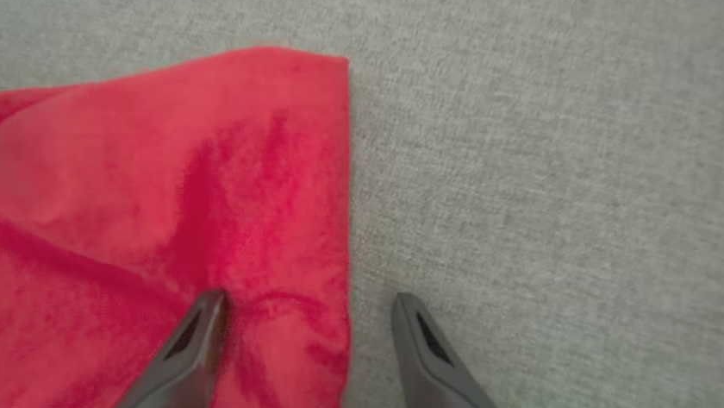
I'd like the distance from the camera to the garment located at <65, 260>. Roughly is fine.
0.09 m
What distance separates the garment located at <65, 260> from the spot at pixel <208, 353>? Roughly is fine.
0.05 m
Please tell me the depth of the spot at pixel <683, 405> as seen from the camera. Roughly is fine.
0.09 m
